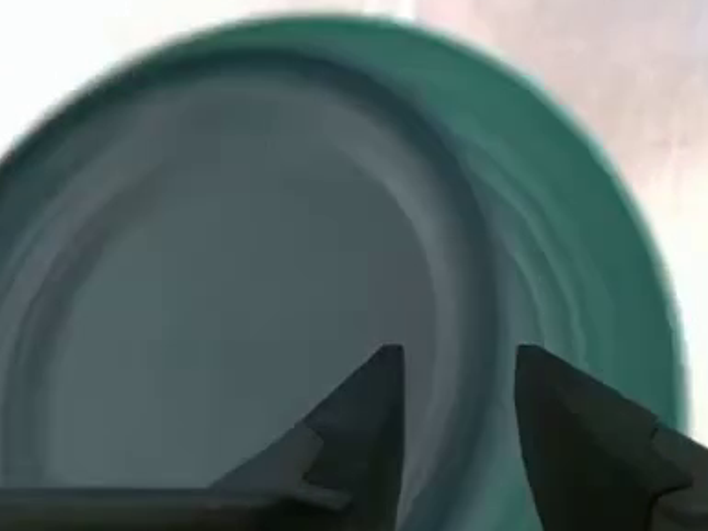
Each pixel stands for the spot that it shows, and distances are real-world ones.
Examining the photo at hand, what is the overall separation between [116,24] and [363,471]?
0.29m

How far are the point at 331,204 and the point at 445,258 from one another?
1.74 inches

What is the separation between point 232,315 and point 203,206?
41mm

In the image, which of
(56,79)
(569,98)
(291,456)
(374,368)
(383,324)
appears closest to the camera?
(291,456)

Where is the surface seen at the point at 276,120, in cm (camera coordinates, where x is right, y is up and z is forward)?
(-2.7, 5.2, 21.6)

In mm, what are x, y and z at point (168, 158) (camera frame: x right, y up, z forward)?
(-65, 38, 217)

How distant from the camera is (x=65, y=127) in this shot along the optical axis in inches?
8.48

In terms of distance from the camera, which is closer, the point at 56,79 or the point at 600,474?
the point at 600,474

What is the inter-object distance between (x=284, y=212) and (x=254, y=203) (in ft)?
0.04

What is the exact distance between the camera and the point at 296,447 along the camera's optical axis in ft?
0.22

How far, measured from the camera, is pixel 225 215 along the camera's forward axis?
0.21 m

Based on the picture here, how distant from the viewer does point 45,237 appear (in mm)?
215

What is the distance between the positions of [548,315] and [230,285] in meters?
0.11

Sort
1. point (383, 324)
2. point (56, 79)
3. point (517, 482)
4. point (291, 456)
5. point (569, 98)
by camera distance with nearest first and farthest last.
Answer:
point (291, 456) < point (517, 482) < point (383, 324) < point (569, 98) < point (56, 79)

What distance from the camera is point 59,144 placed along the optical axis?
0.21 meters

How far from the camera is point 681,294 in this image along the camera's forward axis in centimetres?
18.8

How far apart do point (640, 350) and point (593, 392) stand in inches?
3.93

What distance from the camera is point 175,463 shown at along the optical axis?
0.19 meters

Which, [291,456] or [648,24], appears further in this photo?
[648,24]

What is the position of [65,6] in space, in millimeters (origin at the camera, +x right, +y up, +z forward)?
(-145, 131, 310)

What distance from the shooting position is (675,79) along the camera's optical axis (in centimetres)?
21.3

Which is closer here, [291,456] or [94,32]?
[291,456]

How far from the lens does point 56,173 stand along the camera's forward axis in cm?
21.5
